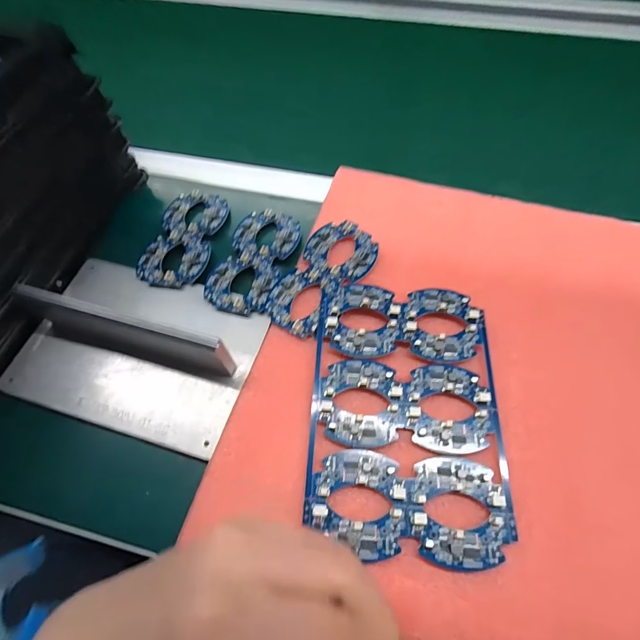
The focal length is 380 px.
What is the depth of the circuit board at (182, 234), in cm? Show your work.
Edge pixels: (209, 194), (160, 287)
Actual span: about 10.7 cm
Apparent span = sqrt((209 - 160)^2 + (287 - 194)^2) = 105 px
Depth = focal length * actual span / apparent span = 380 * 10.7 / 105 = 38.7 cm
